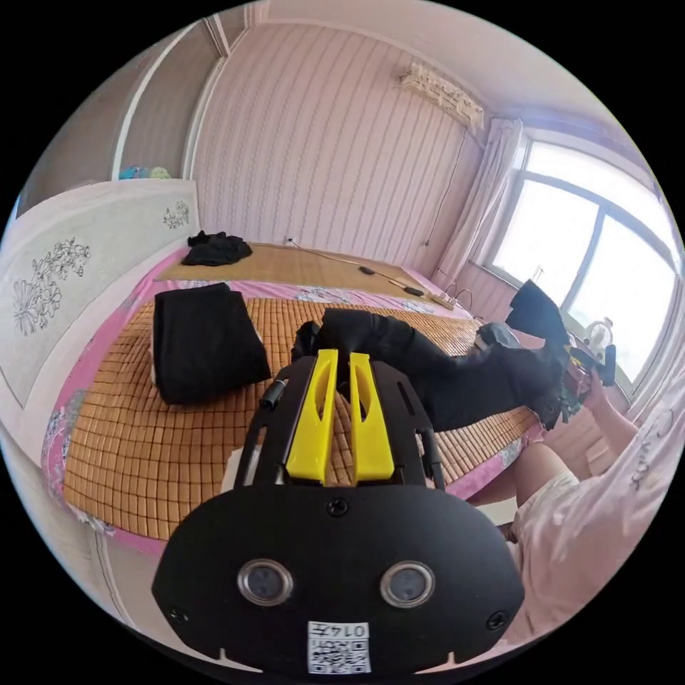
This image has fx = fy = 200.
Looking at this photo, what's the depth of the surface at (279, 365)?
1. 0.51m 2. 1.03m 3. 2.08m
1.
Could you estimate how far the surface at (491, 232) is from the camera?
1. 1.41m 2. 0.65m
1.
Is the surface at (282, 207) nearer than 3m to the camera or not?
1. Yes 2. No
1.
Would the surface at (272, 235) be farther from the viewpoint than the surface at (424, 499)?
1. Yes 2. No
1.
